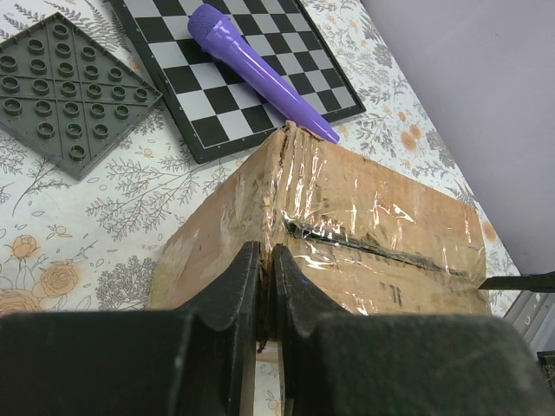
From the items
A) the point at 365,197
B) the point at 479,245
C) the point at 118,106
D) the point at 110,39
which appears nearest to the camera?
the point at 365,197

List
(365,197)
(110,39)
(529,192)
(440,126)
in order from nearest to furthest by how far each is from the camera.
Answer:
(365,197) → (110,39) → (529,192) → (440,126)

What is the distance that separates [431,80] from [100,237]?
0.694m

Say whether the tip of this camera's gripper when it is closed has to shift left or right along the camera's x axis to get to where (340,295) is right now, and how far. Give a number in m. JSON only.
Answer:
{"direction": "right", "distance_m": 0.033}

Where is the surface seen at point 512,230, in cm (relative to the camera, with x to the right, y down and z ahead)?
(48.9, 3.8, 68.1)

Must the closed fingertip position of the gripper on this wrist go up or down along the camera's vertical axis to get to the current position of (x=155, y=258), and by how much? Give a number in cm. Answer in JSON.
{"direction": "down", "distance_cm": 2.8}

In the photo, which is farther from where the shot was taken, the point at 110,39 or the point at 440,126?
the point at 440,126

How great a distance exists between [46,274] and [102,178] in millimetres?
102

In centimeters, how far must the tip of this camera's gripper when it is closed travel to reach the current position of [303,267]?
1.7

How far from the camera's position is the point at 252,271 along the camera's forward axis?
4.40 inches

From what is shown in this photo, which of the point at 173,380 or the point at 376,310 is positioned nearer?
the point at 173,380

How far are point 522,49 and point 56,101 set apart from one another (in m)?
0.708

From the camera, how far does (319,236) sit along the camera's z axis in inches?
6.29

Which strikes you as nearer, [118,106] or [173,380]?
[173,380]

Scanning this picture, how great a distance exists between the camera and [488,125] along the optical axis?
65.0cm

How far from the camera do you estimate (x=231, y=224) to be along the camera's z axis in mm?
169

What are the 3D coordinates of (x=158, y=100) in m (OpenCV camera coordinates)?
(-0.123, -0.120, 0.369)

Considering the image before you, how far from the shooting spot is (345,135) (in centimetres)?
53.5

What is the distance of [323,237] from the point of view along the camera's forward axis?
0.527ft

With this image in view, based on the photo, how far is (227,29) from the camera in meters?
0.394

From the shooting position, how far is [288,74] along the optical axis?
0.486 m

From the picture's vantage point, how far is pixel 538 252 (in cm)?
66.0

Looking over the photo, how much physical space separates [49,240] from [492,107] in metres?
0.737

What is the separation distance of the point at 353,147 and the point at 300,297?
47.9 cm

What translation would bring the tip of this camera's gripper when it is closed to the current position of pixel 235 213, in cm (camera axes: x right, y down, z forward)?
(-1.6, -1.7, 2.0)

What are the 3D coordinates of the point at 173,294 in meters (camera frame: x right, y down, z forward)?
(-0.060, 0.051, 0.210)

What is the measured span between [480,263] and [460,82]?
583 mm
